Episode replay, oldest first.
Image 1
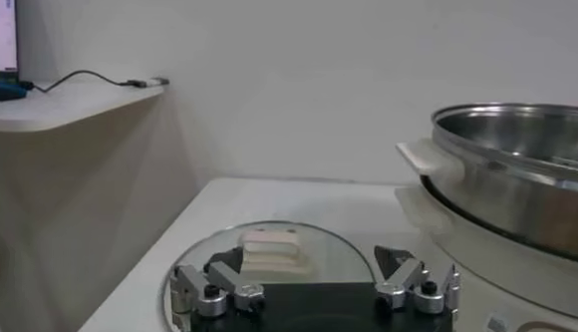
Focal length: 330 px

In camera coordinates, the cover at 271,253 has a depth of 43.6 centimetres.
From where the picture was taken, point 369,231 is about 56.0 centimetres away.
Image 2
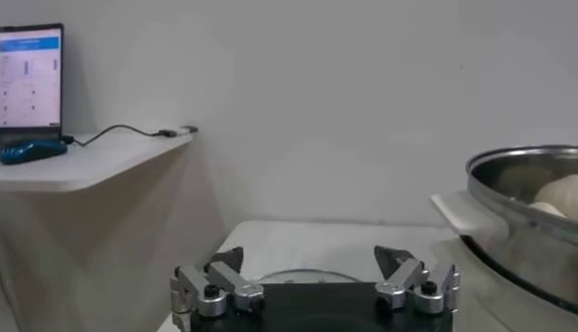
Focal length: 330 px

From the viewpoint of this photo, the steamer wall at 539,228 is 25.8 centimetres away.
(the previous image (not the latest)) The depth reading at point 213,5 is 68.2 centimetres.
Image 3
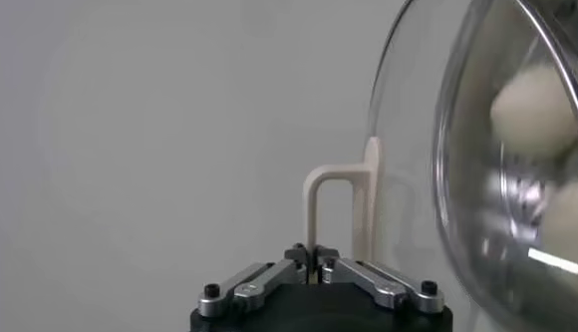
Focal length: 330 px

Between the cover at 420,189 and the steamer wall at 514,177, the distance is 25.7 centimetres.
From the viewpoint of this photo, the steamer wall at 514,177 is 29.2 centimetres away.
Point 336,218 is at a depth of 57.5 centimetres.
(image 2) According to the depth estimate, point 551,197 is 38.6 centimetres from the camera.
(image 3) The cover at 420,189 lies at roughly 54.7 centimetres from the camera.
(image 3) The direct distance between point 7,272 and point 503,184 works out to 84.0 centimetres.
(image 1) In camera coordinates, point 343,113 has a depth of 70.9 centimetres.
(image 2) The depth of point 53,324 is 104.5 centimetres.
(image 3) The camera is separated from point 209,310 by 14.6 centimetres.
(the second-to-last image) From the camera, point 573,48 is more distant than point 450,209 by 24.1 centimetres.
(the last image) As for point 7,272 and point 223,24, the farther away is point 7,272.
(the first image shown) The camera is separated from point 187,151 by 79.5 centimetres.
